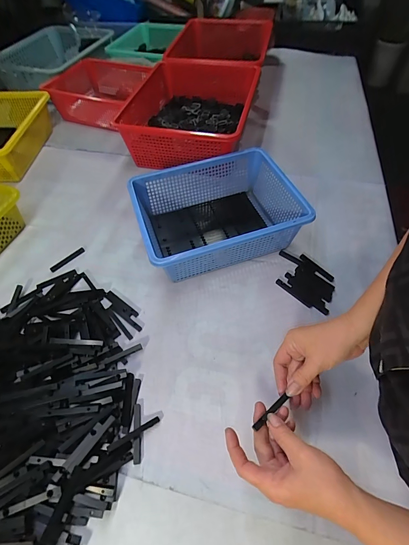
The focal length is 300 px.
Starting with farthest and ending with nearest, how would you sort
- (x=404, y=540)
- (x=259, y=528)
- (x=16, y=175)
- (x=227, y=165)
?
(x=16, y=175), (x=227, y=165), (x=259, y=528), (x=404, y=540)

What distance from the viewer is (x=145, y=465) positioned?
1.341 ft

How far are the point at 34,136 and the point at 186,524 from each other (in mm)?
1004

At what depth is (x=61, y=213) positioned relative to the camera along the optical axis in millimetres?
708

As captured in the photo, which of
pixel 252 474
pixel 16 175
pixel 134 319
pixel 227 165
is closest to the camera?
pixel 252 474

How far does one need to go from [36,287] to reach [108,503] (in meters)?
0.390

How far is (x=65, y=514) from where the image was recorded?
1.179 ft

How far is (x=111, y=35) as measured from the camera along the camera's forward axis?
118.8cm

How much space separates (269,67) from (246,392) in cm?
138.8

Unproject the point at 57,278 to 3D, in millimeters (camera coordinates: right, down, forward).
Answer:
(-290, 12, 600)

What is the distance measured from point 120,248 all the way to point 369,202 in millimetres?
584

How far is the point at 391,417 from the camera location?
31.1 centimetres

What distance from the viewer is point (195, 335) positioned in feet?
1.693

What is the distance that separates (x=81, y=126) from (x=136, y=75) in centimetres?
27.5

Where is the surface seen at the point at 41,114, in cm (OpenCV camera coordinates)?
(-48.9, -47.5, 91.1)

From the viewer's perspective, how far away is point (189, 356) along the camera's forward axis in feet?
1.624

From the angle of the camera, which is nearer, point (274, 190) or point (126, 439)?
point (126, 439)

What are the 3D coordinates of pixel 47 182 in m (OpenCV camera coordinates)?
(-0.408, -0.233, 0.788)

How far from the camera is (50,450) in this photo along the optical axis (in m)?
0.390

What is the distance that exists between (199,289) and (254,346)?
0.147 meters

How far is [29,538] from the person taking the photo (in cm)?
34.1

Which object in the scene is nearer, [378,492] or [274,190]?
[378,492]

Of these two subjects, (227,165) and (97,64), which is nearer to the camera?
(227,165)
